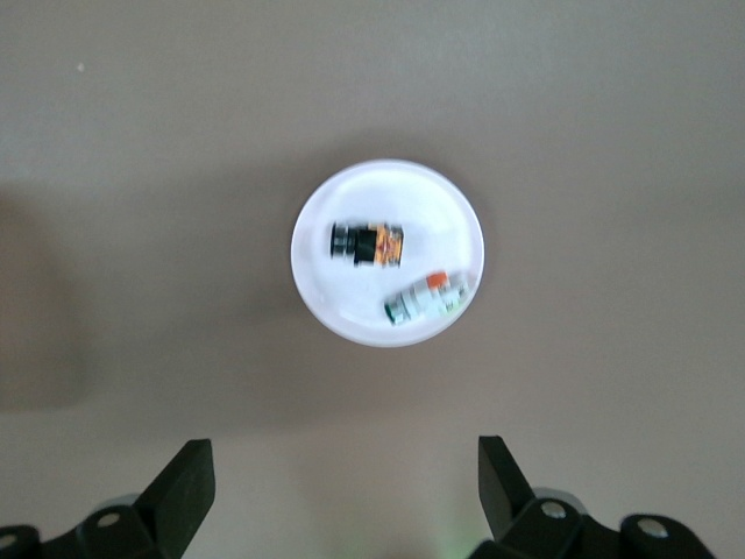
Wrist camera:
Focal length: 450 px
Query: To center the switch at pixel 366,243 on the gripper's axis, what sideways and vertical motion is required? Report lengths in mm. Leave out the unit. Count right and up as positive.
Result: 5, 64
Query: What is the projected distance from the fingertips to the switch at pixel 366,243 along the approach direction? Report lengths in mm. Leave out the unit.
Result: 275
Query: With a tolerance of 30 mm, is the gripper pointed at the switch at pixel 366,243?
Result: no
